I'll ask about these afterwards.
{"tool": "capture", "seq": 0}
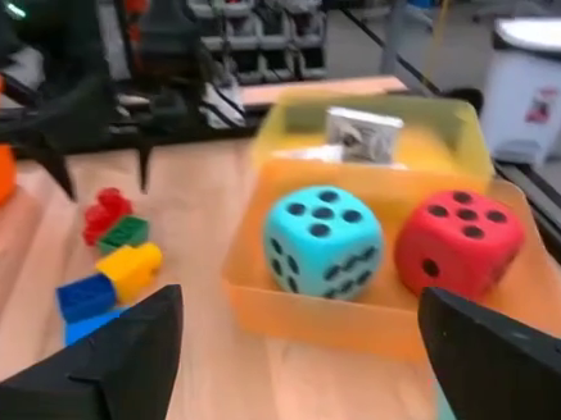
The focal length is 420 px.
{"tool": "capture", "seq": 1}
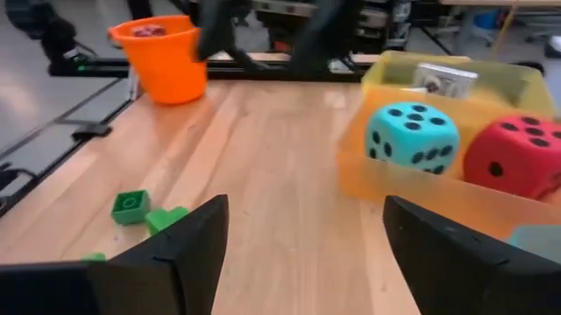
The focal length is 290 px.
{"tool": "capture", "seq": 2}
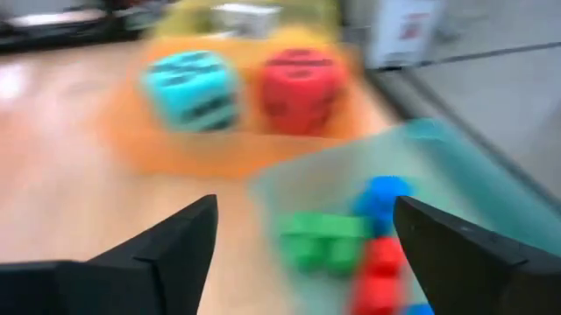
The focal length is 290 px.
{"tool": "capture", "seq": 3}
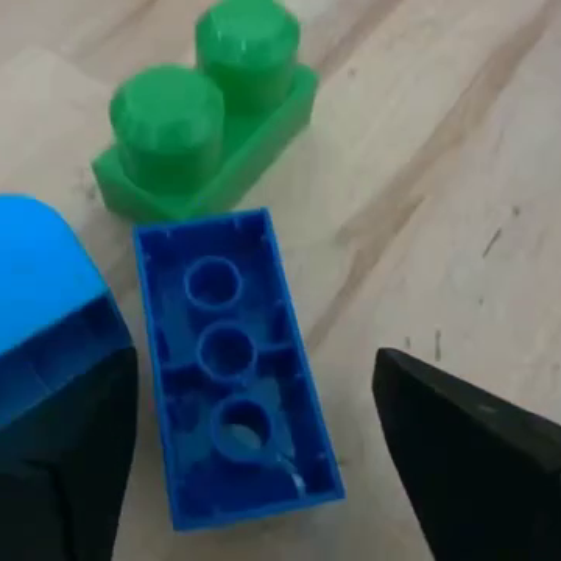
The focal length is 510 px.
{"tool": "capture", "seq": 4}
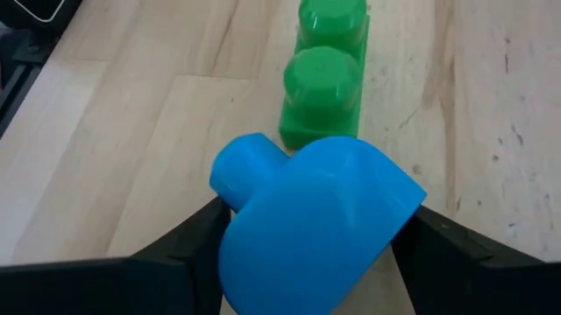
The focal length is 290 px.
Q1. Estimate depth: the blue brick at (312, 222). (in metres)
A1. 0.066 meters.

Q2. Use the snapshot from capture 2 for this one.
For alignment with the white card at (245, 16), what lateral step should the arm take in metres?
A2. Left 0.068 meters.

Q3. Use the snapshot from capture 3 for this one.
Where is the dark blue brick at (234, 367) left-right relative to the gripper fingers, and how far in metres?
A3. Left 0.006 meters.

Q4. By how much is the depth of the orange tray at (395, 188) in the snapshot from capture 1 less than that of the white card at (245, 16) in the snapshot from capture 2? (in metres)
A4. 0.140 meters.

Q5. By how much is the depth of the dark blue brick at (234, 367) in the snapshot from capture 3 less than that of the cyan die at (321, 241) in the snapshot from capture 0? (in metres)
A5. 0.216 meters.

